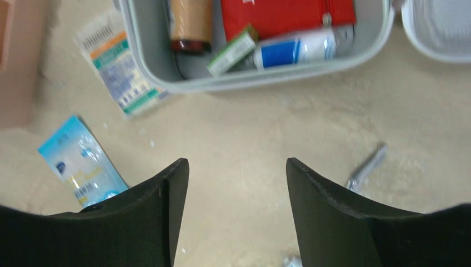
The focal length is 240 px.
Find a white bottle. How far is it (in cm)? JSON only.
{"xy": [316, 44], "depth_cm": 23.4}
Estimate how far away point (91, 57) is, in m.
0.30
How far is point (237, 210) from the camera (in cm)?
33.0
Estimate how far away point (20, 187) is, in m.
0.38
